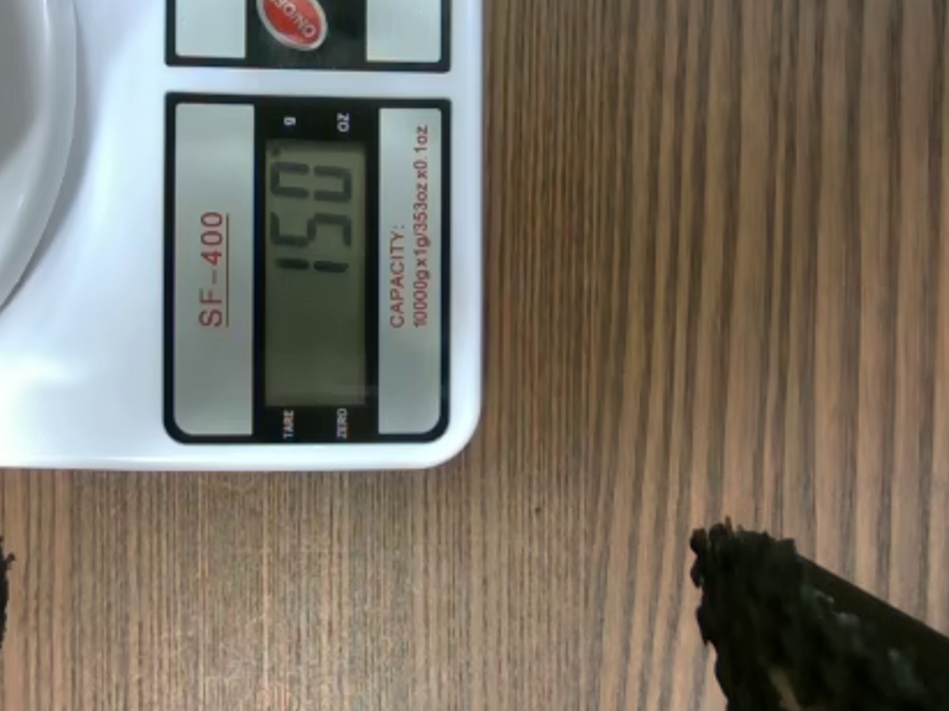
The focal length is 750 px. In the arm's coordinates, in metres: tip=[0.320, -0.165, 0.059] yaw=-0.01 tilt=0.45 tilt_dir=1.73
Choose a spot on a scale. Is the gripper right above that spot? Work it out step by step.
Scale: pixel (176, 294)
Where the gripper would land: (390, 464)
Offset right in the picture ≈ -0.041 m
Offset up in the picture ≈ 0.034 m
Picture right, in the arm's axes = (cos(yaw), sin(yaw)) = (cos(-0.01), sin(-0.01)) = (1.000, -0.010)
Picture up, in the arm's axes = (-sin(yaw), cos(yaw)) = (0.010, 1.000)
Move = offset right × picture right + offset up × picture up = -0.041 × (1.000, -0.010) + 0.034 × (0.010, 1.000) = (-0.041, 0.034) m
Target = tip + move = (0.320, -0.165) + (-0.041, 0.034) = (0.279, -0.131) m
Distance to move = √((-0.041)² + 0.034²) = 0.053 m
Lined up (within 0.02 m)? 0.053 ≥ 0.02, so no
